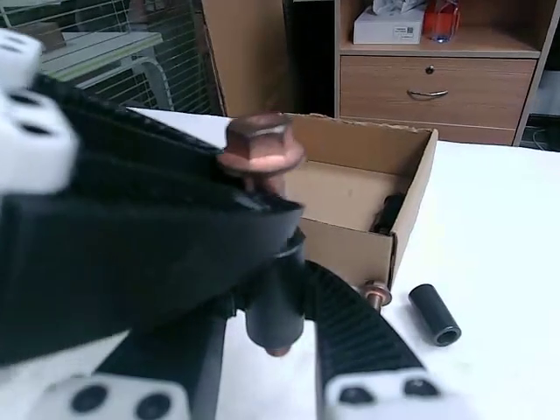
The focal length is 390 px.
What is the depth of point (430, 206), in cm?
34.3
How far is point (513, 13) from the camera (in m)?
1.157
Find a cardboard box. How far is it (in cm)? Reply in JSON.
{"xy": [360, 162], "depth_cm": 39.1}
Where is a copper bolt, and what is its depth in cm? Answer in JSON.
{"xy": [376, 292], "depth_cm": 25.2}
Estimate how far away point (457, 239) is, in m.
0.306
